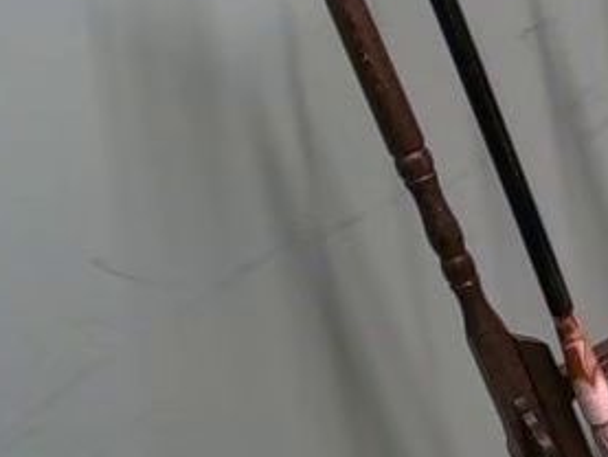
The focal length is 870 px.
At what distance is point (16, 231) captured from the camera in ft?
1.23

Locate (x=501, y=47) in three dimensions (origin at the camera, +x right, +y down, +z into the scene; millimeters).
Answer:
(92, -84, 392)

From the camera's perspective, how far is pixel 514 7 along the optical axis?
391 millimetres

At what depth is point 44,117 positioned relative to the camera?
0.37m

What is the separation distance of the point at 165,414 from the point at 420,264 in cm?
12.9

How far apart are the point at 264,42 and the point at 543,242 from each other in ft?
0.53

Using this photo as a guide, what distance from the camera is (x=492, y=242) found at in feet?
1.27

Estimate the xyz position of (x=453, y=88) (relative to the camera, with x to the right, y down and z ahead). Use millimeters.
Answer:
(68, -63, 386)

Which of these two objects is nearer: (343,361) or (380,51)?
(380,51)

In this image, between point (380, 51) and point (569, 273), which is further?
point (569, 273)

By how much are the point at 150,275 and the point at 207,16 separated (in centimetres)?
11.4

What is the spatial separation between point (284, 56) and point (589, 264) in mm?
173

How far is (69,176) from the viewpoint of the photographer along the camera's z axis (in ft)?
1.23

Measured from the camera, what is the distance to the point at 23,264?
0.38 metres

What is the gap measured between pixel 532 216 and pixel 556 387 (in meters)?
0.06

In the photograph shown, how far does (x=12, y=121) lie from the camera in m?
0.37

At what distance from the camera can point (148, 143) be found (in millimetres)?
380

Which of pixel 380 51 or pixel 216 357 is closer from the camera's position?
pixel 380 51

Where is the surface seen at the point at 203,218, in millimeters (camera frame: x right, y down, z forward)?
(-42, -4, 385)

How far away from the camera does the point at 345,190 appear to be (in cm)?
39.2

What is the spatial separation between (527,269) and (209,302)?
0.470 feet
